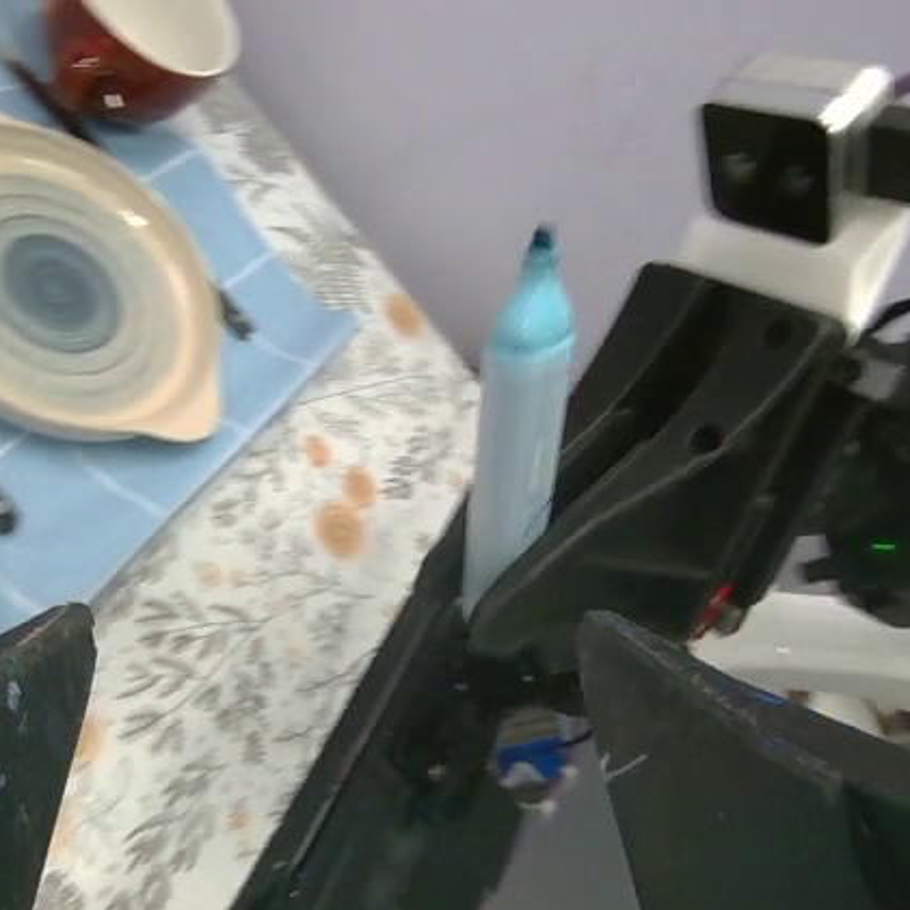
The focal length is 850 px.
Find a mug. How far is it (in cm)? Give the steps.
Pixel: (130, 59)
Endpoints: (52, 62), (236, 62)
Apparent size = 236 - 52 = 184 px
True size ≈ 10.7 cm
Depth = focal length · true size / apparent size = 850 · 10.7 / 184 = 49.4 cm
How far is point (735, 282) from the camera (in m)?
0.253
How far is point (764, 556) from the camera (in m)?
0.246
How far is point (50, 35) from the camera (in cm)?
47.3
